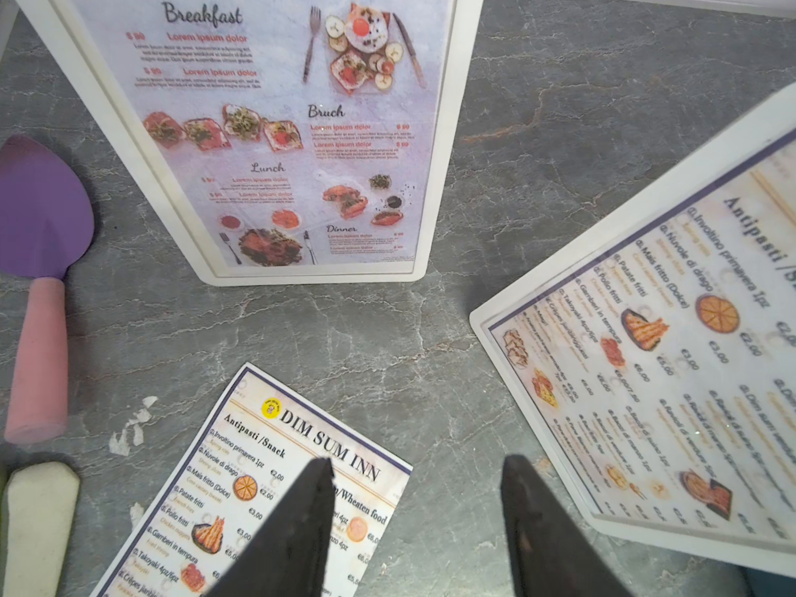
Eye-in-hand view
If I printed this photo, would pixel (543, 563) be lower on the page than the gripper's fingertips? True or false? True.
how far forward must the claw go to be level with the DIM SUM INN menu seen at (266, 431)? About 11.4 cm along the axis.
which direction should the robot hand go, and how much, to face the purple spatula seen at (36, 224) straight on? I'd say 27.7 cm to the left and 0.1 cm up.
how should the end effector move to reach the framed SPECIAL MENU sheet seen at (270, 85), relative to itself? You'd move 6.2 cm to the left, 8.7 cm up and 11.3 cm forward.
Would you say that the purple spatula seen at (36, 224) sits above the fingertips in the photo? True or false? True.
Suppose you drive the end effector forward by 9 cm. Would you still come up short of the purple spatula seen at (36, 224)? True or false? true
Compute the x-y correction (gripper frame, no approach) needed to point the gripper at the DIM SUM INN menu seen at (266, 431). To line the gripper up with the DIM SUM INN menu seen at (266, 431) in its own frame, it should move 10.1 cm to the left and 11.6 cm down.
